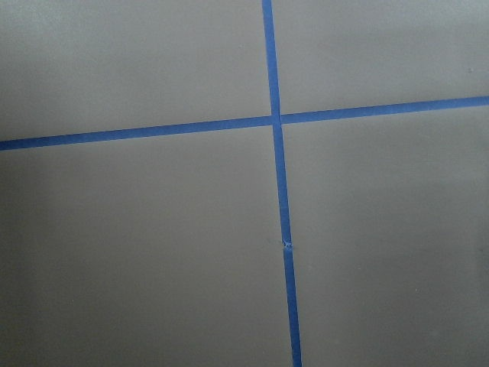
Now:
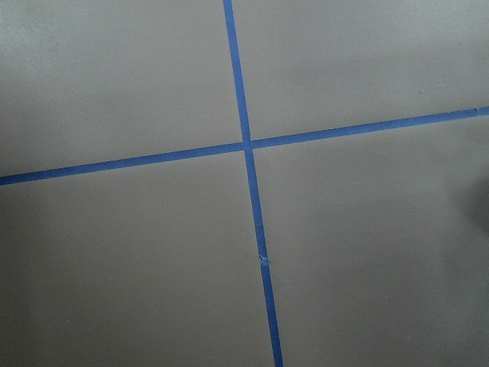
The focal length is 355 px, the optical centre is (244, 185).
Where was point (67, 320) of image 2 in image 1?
[72, 300]
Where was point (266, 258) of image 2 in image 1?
[290, 243]
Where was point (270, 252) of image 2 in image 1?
[294, 237]
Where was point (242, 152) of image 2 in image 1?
[270, 127]
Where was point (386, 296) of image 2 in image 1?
[416, 289]
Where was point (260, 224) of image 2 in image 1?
[285, 207]
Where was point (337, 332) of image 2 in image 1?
[360, 325]
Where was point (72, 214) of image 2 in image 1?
[80, 186]
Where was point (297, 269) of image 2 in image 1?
[322, 257]
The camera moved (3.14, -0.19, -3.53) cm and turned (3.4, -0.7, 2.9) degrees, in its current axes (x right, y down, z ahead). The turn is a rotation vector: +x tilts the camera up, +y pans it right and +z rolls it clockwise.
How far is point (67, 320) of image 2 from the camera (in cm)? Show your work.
Match in image 1: (72, 300)
Lens distortion: small
Without the rotation = (72, 300) rotated by (-3.4, 0.7, -2.9) degrees = (80, 332)
Parallax in x = 80 - 67 = 13 px
Pixels from centre = 80 - 244 = -164 px
Depth = (focal length * move right - pixels from centre * move ahead) / parallax = (355 * 3.14 - (-164) * (-3.53)) / 13 = (1114.7 - 578.92) / 13 = 535.78 / 13 = 41.2 cm
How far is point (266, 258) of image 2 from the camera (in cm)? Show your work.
Match in image 1: (290, 243)
Lens distortion: small
Without the rotation = (290, 243) rotated by (-3.4, 0.7, -2.9) degrees = (298, 262)
Parallax in x = 298 - 266 = 32 px
Pixels from centre = 298 - 244 = 54 px
Depth = (focal length * move right - pixels from centre * move ahead) / parallax = (355 * 3.14 - 54 * (-3.53)) / 32 = (1114.7 - (-190.62)) / 32 = 1305.32 / 32 = 40.8 cm
